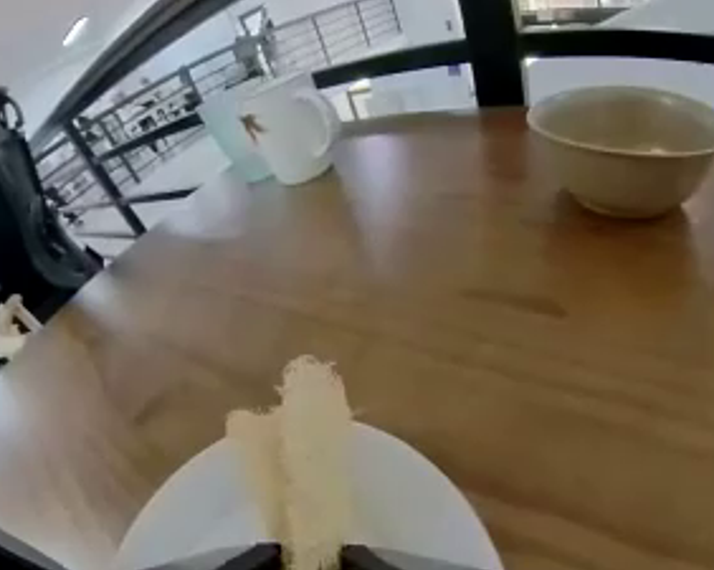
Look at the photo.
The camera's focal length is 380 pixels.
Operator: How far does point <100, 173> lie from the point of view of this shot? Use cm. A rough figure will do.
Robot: About 126 cm.
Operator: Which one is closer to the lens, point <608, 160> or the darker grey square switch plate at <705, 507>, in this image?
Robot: Not in view.
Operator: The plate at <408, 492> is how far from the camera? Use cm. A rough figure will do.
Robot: About 11 cm.
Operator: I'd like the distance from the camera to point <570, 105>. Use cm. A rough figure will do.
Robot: About 23 cm.
